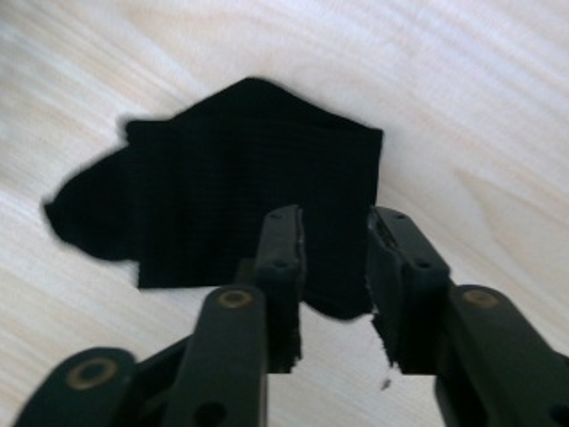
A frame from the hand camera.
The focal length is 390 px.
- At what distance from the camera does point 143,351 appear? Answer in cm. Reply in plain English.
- Point 143,351 appears at a camera distance of 19.2 cm.
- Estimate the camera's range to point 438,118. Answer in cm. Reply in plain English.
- Seen from the camera, point 438,118 lies at a depth of 16.4 cm.
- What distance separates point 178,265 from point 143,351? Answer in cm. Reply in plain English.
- The distance from point 178,265 to point 143,351 is 5.0 cm.
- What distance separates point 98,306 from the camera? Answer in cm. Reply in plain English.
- The depth of point 98,306 is 19.0 cm.
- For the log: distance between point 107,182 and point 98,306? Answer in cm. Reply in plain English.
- The direct distance between point 107,182 and point 98,306 works out to 6.2 cm.
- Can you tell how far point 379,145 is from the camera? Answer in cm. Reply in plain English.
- The depth at point 379,145 is 16.3 cm.
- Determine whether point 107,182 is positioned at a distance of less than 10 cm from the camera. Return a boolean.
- false
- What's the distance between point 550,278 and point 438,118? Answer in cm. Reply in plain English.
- Measured point to point, point 550,278 and point 438,118 are 9.0 cm apart.
